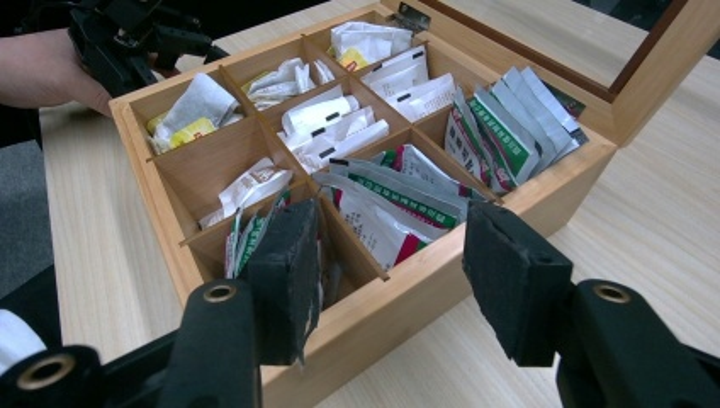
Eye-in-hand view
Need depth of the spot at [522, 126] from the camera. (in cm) 19.1 centimeters
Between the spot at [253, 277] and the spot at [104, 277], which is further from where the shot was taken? The spot at [104, 277]
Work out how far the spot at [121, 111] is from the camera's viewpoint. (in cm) 24.7 centimeters
